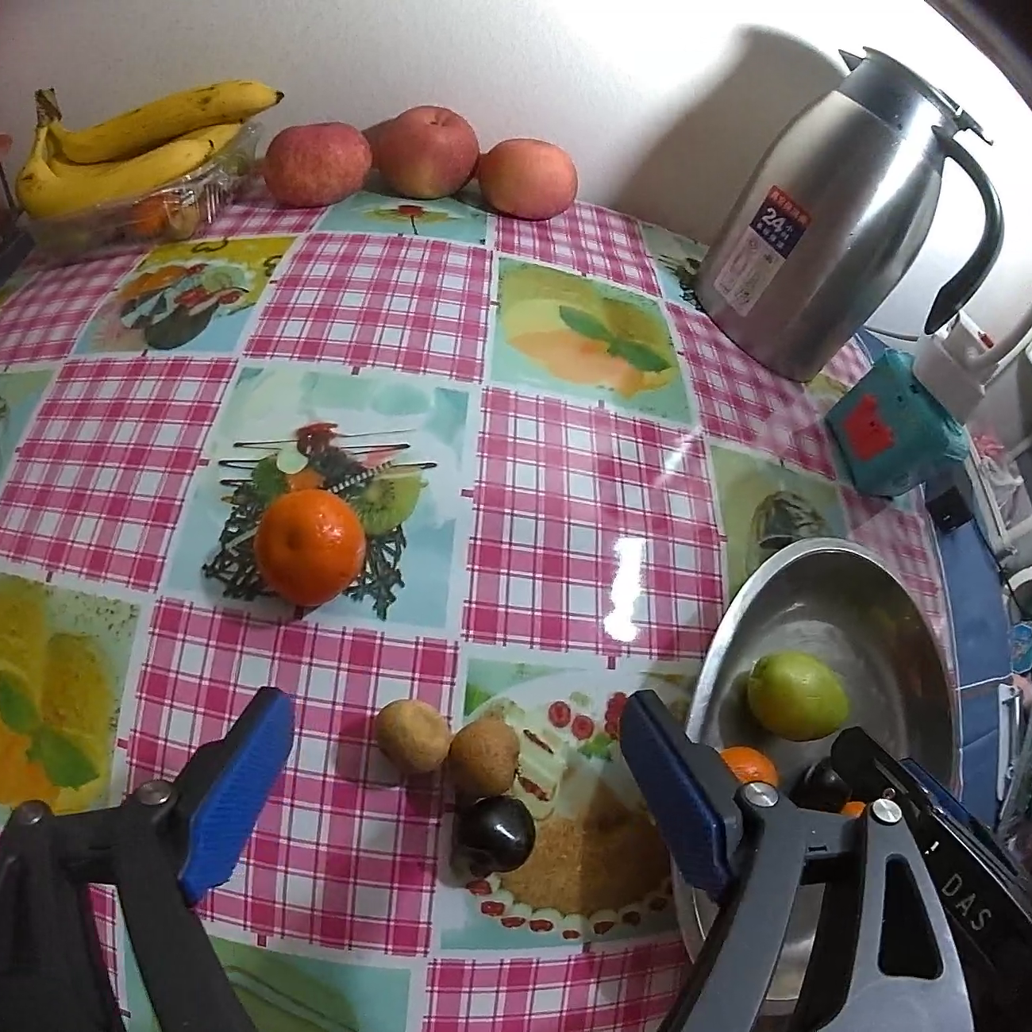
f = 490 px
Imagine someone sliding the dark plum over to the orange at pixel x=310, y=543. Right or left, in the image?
Left.
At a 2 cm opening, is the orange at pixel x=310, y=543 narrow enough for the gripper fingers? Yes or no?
No.
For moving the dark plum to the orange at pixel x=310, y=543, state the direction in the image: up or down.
Up.
